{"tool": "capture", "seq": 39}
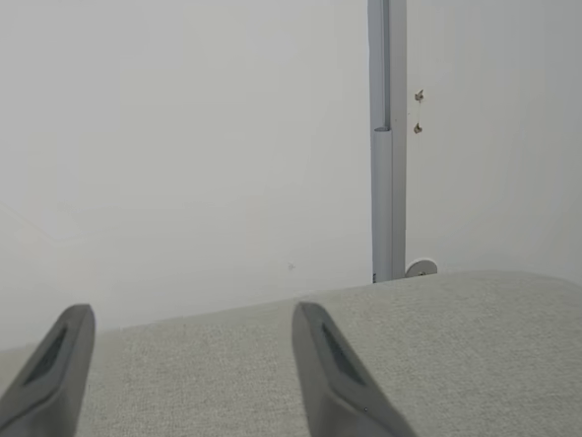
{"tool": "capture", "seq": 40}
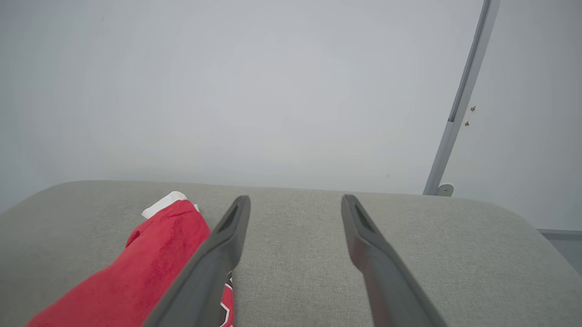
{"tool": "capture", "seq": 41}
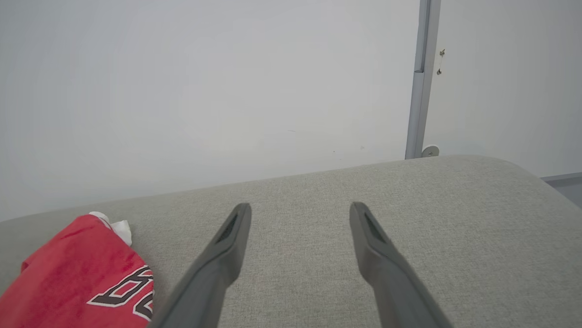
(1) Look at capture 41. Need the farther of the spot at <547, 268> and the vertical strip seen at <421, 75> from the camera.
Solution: My answer is the vertical strip seen at <421, 75>.
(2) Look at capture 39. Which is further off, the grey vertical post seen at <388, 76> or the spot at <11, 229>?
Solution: Probably the grey vertical post seen at <388, 76>.
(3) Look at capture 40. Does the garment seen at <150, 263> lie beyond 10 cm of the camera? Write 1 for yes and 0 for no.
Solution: 1
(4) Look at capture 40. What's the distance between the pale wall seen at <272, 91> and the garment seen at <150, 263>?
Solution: Estimated: 41.0 cm.
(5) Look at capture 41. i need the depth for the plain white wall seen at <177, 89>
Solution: The plain white wall seen at <177, 89> sits about 48.9 cm away.
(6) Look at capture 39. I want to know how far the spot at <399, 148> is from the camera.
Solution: Maybe 67.2 cm.
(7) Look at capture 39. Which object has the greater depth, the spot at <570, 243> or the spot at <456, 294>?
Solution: the spot at <570, 243>
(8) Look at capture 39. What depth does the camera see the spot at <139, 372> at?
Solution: Roughly 35.5 cm from the viewpoint.
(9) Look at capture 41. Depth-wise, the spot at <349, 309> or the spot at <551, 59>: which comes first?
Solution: The spot at <349, 309>, it seems.
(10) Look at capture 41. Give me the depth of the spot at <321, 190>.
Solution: The spot at <321, 190> sits about 37.0 cm away.
